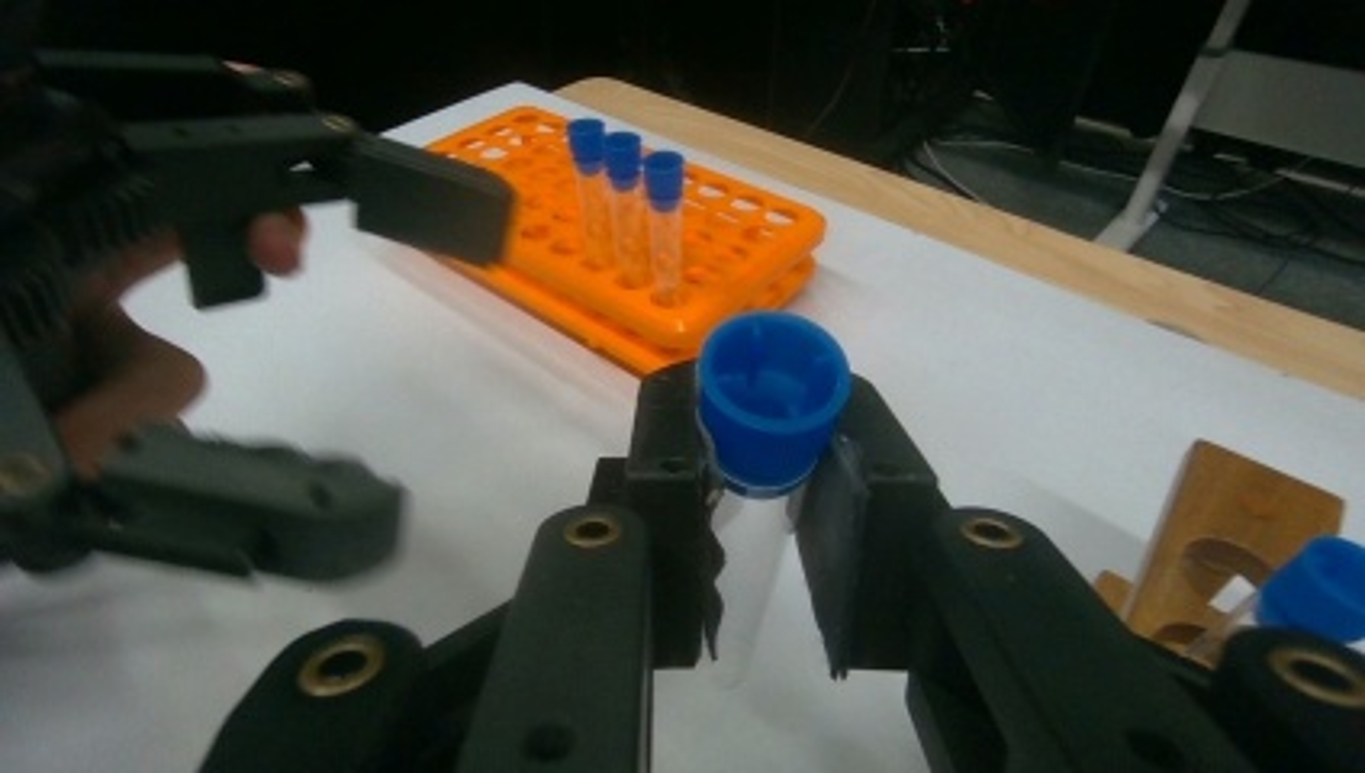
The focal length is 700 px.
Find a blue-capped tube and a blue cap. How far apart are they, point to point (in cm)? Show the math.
Blue-capped tube: pixel (664, 162), depth ≈ 26.8 cm
Blue cap: pixel (774, 378), depth ≈ 7.5 cm
Gap in the image plane ≈ 8.6 cm
Depth gap = 26.8 - 7.5 = 19.3 cm
Total distance = √(gap in the image plane² + depth gap²) = √(8.6² + 19.3²) = 21.1 cm
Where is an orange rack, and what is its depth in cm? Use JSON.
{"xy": [751, 233], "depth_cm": 36.0}
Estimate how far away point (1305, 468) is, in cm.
29.7
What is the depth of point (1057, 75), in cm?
150.7
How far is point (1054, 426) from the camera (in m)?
0.318
